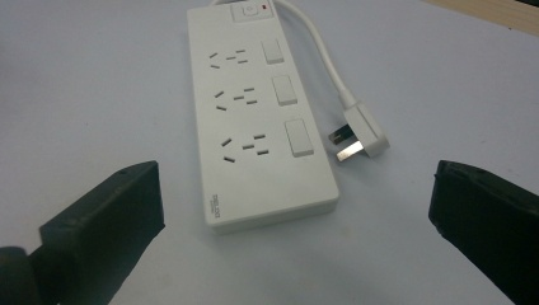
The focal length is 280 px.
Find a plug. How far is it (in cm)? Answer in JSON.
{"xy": [361, 127], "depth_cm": 18.7}
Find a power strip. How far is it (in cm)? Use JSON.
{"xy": [270, 184], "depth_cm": 17.8}
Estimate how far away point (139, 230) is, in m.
0.078
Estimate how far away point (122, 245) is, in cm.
7.1
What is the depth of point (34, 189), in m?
0.207
